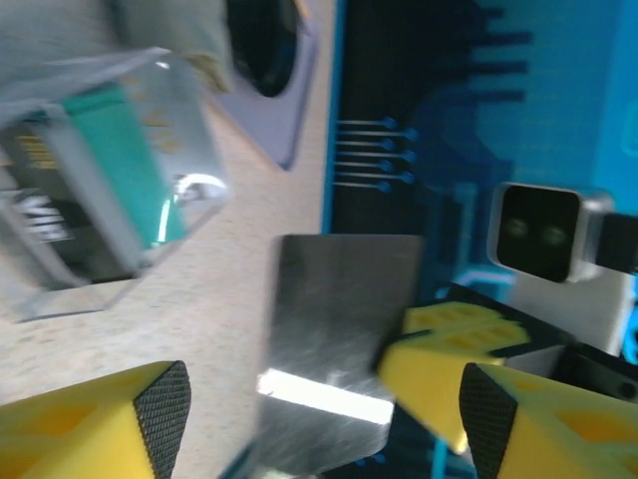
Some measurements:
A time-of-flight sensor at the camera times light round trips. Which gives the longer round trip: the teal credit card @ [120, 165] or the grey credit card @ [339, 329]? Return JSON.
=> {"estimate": "the teal credit card"}
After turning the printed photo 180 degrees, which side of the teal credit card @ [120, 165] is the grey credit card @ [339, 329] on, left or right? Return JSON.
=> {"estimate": "left"}
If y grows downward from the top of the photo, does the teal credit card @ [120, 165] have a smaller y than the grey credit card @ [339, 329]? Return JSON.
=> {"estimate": "yes"}
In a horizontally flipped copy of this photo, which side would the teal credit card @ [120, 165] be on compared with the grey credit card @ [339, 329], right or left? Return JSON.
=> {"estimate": "right"}
